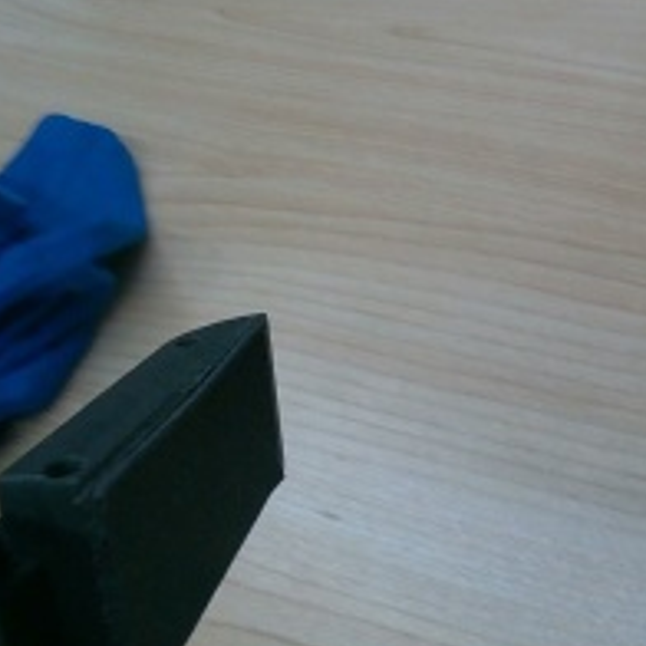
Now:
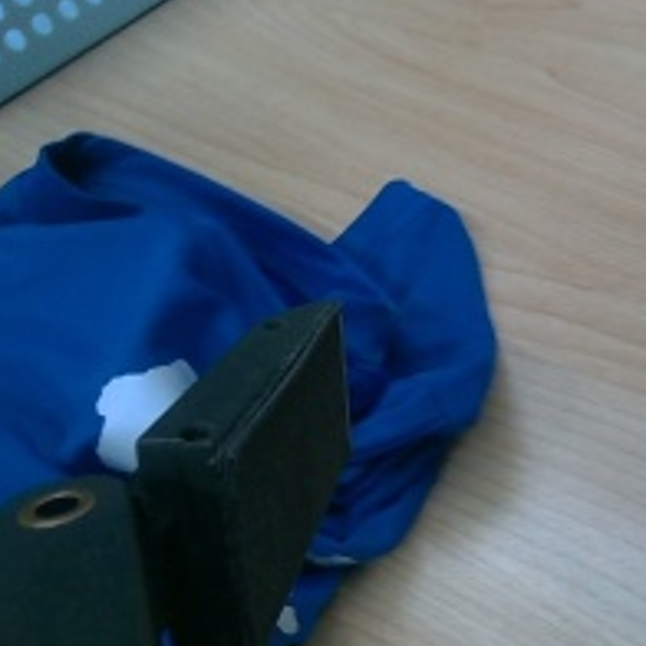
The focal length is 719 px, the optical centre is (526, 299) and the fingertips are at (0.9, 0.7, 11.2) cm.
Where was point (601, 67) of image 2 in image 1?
[266, 0]
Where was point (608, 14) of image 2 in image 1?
out of view
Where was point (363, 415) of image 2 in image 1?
out of view
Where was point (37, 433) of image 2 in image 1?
out of view
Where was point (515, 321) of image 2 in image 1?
[171, 213]
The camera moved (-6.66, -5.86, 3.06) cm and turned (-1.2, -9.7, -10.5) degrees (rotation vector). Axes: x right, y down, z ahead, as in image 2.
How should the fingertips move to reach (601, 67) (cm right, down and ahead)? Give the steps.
In image 1: (266, 0)
Lens distortion: small
Corrected for the turn = (266, 0) rotated by (1.2, 9.7, 10.5) degrees = (452, -36)
Disparity in x = 452 - 601 = -149 px
Pixels from centre = 452 - 526 = -74 px
Depth = (focal length * move right - pixels from centre * move ahead) / disparity = (719 * (-6.66) - (-74) * 3.06) / (-149) = (-4788.54 - (-226.44)) / (-149) = -4562.1 / (-149) = 30.6 cm
Right of the camera = (x - centre x) * depth / focal length = (601 - 526) * 30.6 / 719 = 3.2 cm
Down from the camera = (y - centre y) * depth / focal length = (67 - 299) * 30.6 / 719 = -9.9 cm
From the fingertips = (right, down, depth) - fingertips = (3.2, -9.9, 30.6) - (0.9, 0.7, 11.2) = (2.3, -10.6, 19.4) cm
Between the fingers? no
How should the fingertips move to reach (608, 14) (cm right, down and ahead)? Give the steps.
In image 1: out of view, so can't triangulate
Depth ~ 32.5 cm
Right of the camera = (x - centre x) * depth / focal length = (608 - 526) * 32.5 / 719 = 3.7 cm
Down from the camera = (y - centre y) * depth / focal length = (14 - 299) * 32.5 / 719 = -12.9 cm
From the fingertips = (right, down, depth) - fingertips = (3.7, -12.9, 32.5) - (0.9, 0.7, 11.2) = (2.8, -13.6, 21.3) cm
Between the fingers? no
